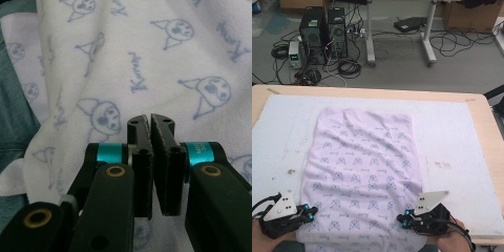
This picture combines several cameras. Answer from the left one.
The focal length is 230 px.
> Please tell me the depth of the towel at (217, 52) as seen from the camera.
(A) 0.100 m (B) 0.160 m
(B) 0.160 m
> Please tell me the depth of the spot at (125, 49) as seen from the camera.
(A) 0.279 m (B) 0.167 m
(B) 0.167 m
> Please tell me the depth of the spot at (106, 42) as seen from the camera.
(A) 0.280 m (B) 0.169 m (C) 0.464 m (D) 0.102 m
(B) 0.169 m
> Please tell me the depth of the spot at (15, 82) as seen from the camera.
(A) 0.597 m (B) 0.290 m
(B) 0.290 m
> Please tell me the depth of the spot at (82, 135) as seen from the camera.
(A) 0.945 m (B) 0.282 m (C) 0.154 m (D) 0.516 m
(C) 0.154 m
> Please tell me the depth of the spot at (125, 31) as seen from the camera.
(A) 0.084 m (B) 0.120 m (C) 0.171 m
(C) 0.171 m
